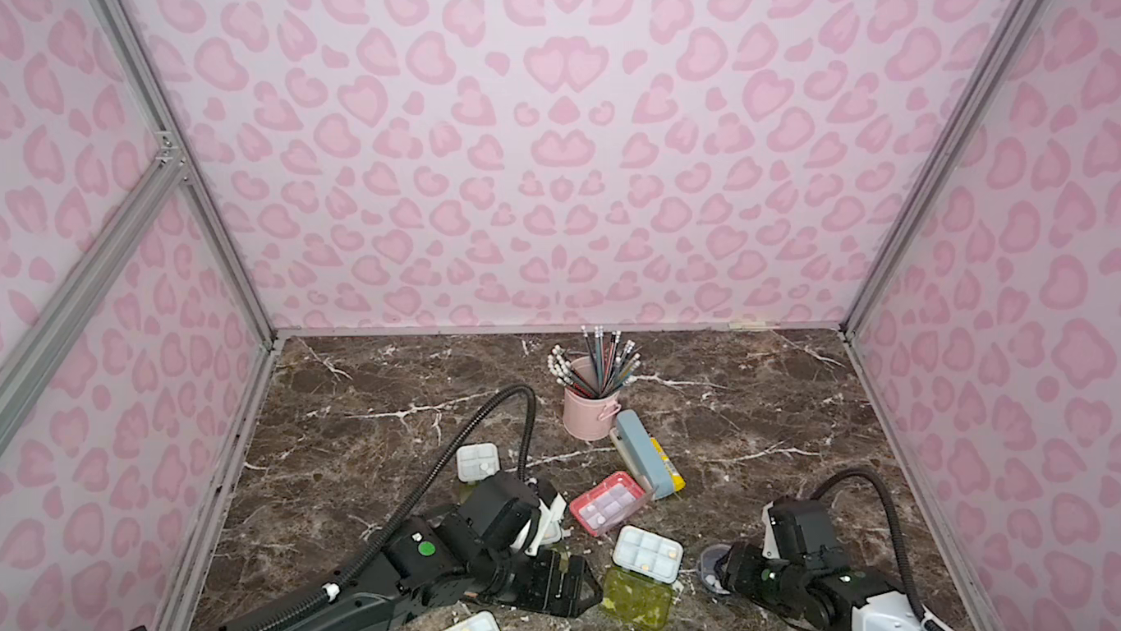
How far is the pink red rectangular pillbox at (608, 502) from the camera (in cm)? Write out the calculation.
Actual size ≈ 12.1 cm
Endpoints: (577, 522), (640, 482)
Apparent size = √((640 - 577)² + (522 - 482)²) = 75 px
Focal length ≈ 610 px
Depth = focal length × actual size / apparent size = 610 × 12.1 / 75 = 98.4 cm
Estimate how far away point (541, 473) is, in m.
1.028
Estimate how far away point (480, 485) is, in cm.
60.2
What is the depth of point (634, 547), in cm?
92.6
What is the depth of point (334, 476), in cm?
102.9
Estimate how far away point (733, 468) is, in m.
1.031
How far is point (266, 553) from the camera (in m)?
0.942
